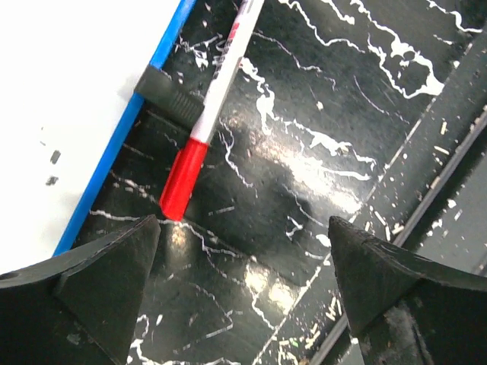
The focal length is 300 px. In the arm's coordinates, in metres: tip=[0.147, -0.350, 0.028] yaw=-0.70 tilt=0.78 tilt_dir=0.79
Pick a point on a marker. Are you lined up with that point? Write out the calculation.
Marker: at (188, 163)
Spot straight below the gripper: (238, 217)
Error right in the picture: about -0.027 m
Error up in the picture: about 0.030 m
Picture right, in the arm's axes = (cos(yaw), sin(yaw)) = (cos(-0.70), sin(-0.70)) = (0.765, -0.644)
Picture up, in the arm's axes = (-sin(yaw), cos(yaw)) = (0.644, 0.765)
Move = error right * picture right + error up * picture up = -0.027 * (0.765, -0.644) + 0.030 * (0.644, 0.765) = (-0.001, 0.040) m
New position = tip + move = (0.147, -0.350) + (-0.001, 0.040) = (0.146, -0.310) m
Distance to move = sqrt((-0.001)^2 + 0.040^2) = 0.040 m
Lined up (within 0.02 m)? 0.040 >= 0.02, so no
